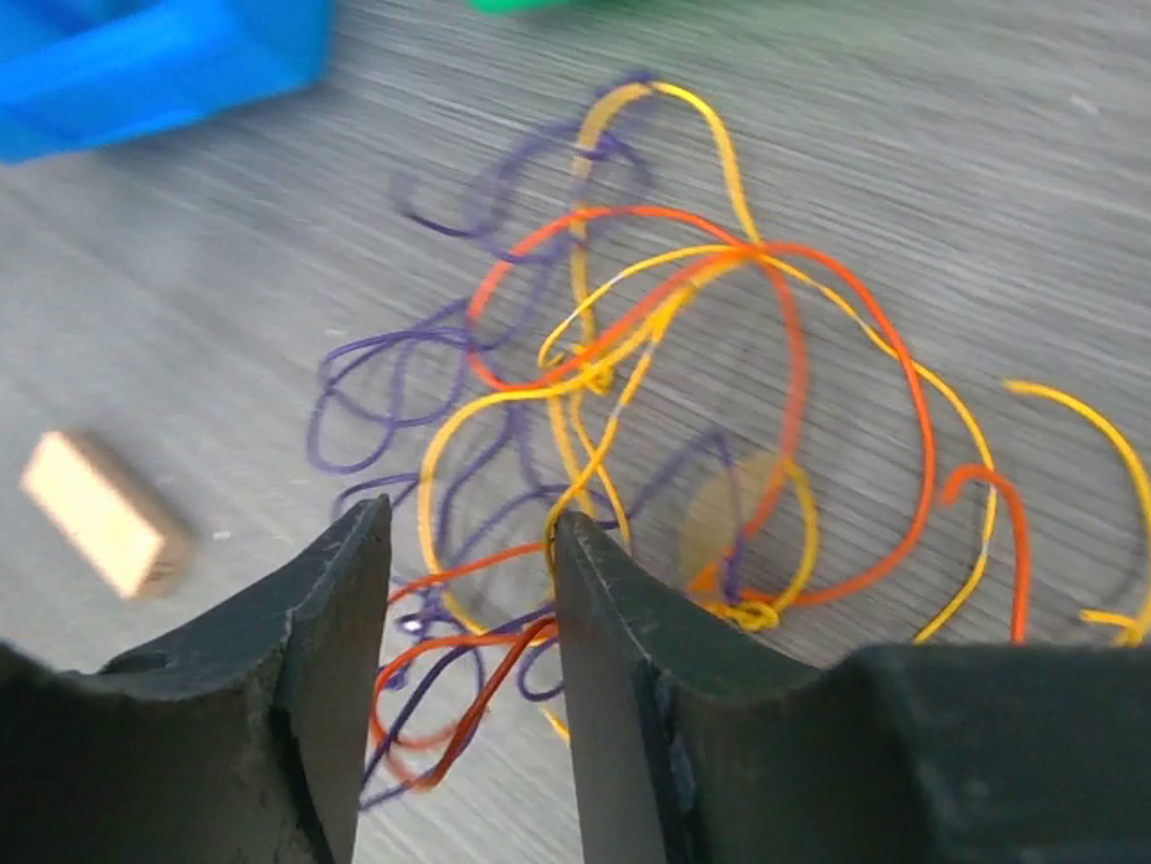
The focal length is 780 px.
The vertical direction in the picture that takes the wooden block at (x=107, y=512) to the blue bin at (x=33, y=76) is up.
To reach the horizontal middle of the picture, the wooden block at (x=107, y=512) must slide right.
